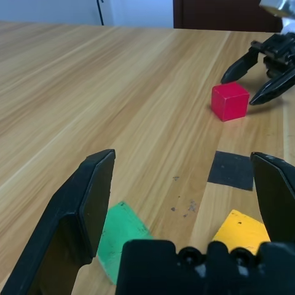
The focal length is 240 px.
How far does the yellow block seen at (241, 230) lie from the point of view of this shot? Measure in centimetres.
17.7 centimetres
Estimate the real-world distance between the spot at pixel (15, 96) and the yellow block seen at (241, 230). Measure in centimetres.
48.1 centimetres
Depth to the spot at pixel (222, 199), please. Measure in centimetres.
24.7 centimetres
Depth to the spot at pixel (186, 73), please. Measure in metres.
0.500 metres
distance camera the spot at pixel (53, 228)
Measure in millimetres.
74 millimetres
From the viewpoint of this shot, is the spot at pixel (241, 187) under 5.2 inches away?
no
